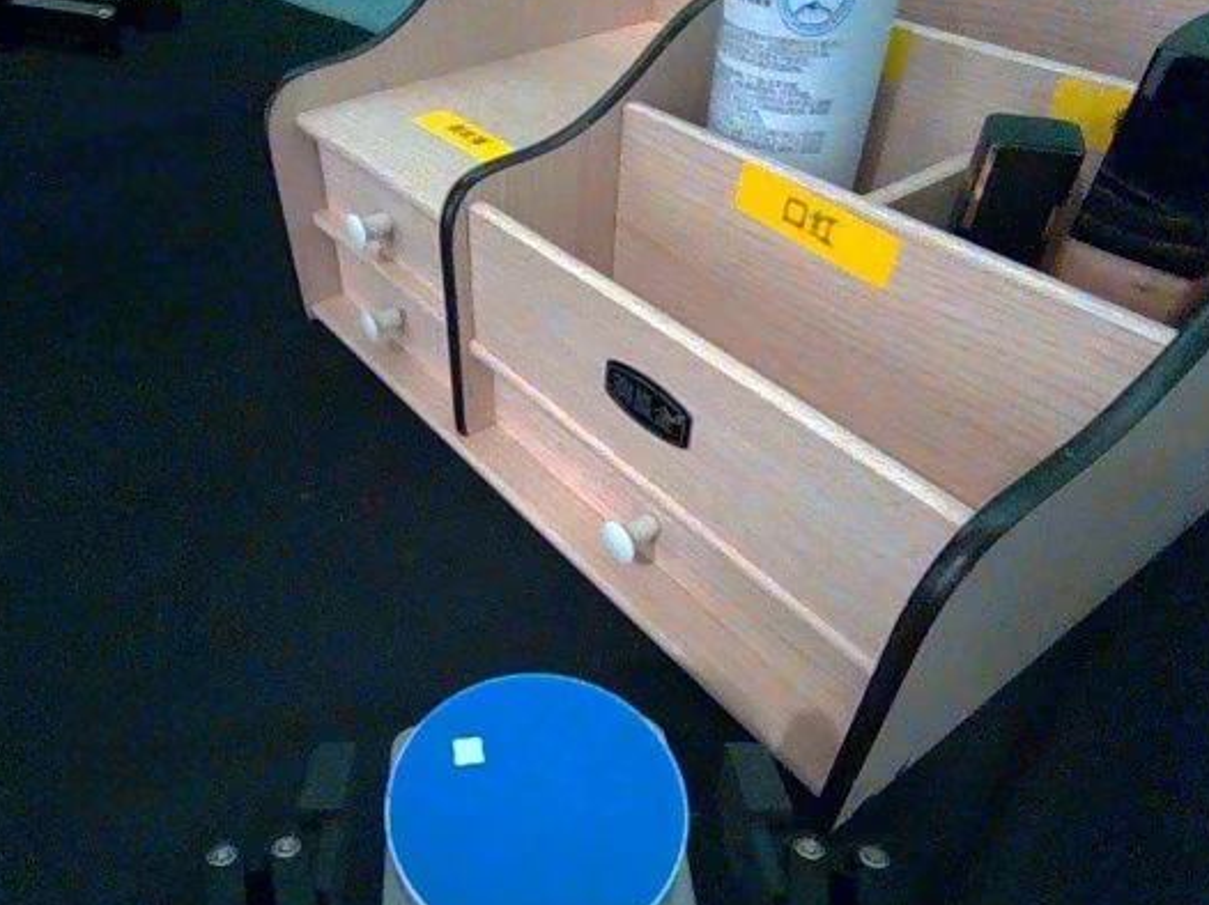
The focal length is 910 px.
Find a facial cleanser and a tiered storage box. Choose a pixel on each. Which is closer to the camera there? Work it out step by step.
Facial cleanser: at (814, 37), depth ~ 22.5 cm
Tiered storage box: at (734, 426), depth ~ 19.8 cm
Depths: 19.8 < 22.5
Closer to the camera: tiered storage box
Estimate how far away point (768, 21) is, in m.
0.227
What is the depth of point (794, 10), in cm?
22.3
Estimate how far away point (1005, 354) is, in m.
0.199
